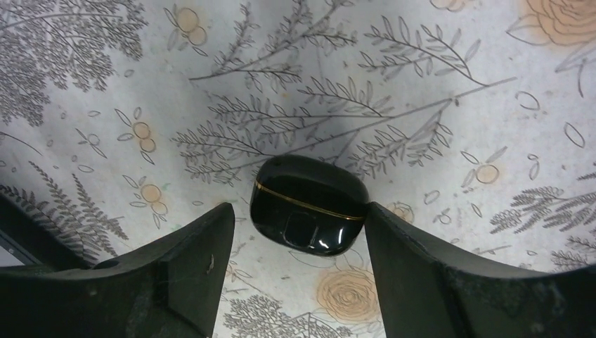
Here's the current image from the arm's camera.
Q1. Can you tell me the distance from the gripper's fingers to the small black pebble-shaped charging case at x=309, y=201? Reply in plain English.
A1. The small black pebble-shaped charging case sits 0.8 inches from the gripper's fingertips.

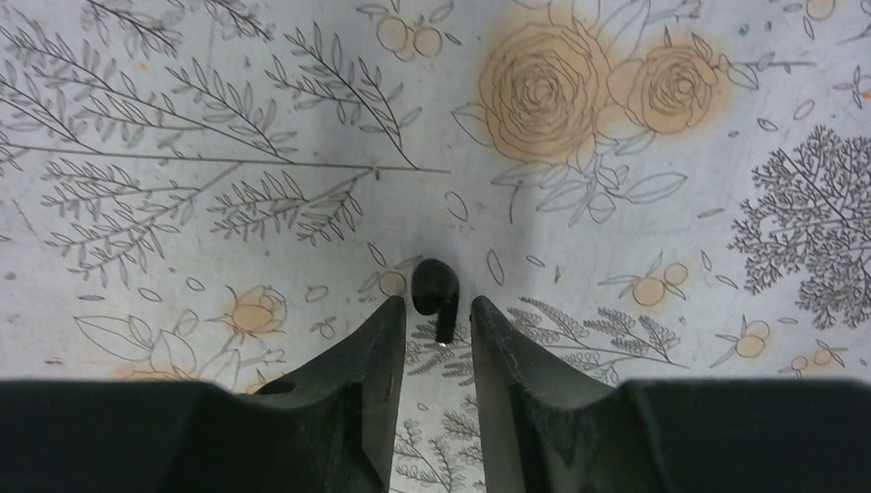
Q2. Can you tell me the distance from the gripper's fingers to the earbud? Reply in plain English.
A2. The earbud sits 0.4 inches from the gripper's fingertips.

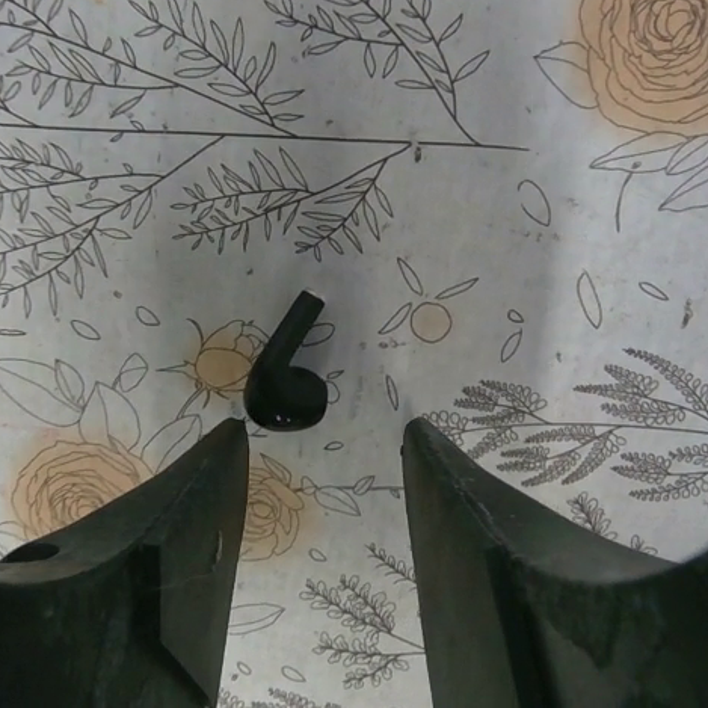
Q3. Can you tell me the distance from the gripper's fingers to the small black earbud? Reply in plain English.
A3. The small black earbud sits 0.6 inches from the gripper's fingertips.

